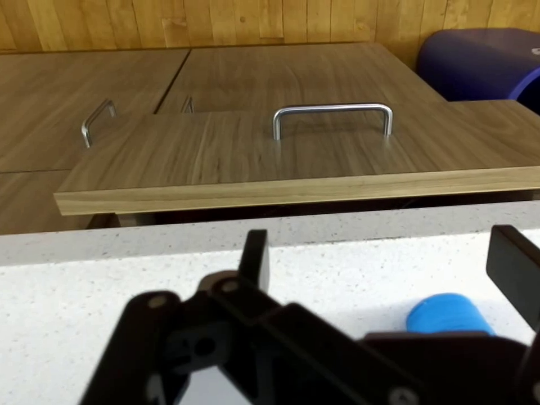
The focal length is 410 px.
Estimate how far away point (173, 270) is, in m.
0.283
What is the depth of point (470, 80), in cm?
74.2
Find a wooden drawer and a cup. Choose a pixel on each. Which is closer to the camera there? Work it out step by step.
Wooden drawer: at (331, 151), depth ~ 35.2 cm
Cup: at (446, 315), depth ~ 31.0 cm
Comparison: 31.0 < 35.2
Closer: cup
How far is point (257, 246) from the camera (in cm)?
14.1
